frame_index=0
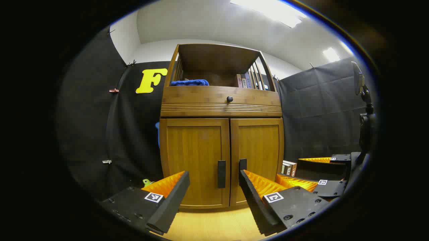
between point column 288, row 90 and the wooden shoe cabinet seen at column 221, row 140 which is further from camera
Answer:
point column 288, row 90
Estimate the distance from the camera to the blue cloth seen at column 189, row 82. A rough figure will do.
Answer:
about 49 cm
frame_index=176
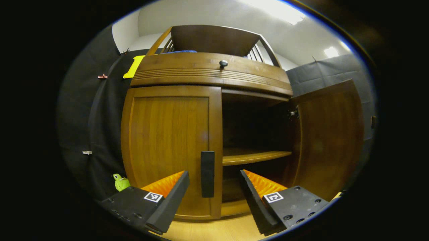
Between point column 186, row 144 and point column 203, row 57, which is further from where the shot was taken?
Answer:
point column 203, row 57
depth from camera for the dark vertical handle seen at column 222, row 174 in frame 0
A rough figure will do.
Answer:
about 36 cm
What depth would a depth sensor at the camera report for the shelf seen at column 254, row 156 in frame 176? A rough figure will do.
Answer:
about 30 cm
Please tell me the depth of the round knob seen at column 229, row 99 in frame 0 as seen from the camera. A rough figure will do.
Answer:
about 43 cm
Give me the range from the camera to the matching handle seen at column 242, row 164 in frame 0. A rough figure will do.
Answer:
about 38 cm
